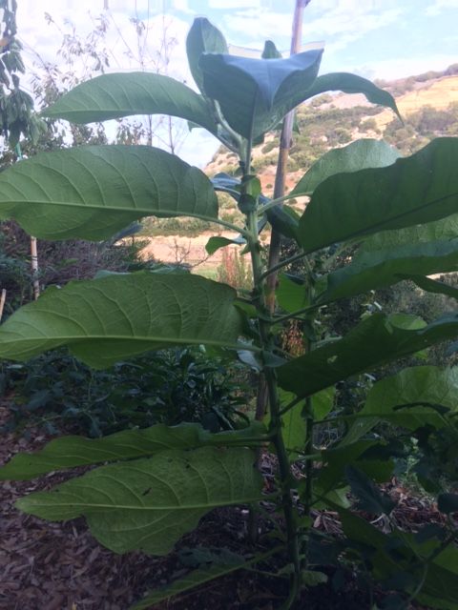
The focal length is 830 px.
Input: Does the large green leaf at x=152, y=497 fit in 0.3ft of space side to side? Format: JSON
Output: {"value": false}
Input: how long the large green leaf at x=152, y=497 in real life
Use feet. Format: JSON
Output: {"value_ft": 1.3}
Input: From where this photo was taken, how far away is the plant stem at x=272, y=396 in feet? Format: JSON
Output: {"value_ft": 4.5}
